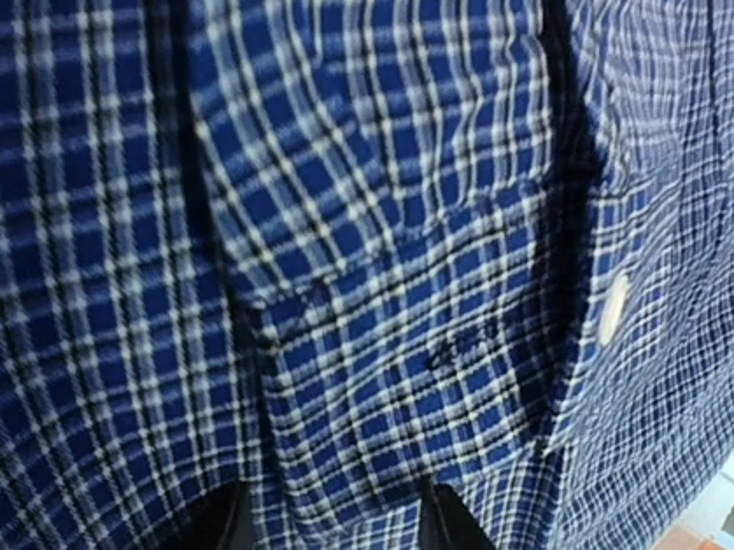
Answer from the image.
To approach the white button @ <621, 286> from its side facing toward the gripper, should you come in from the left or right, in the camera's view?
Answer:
left
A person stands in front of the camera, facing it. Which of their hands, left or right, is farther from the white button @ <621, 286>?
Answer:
right
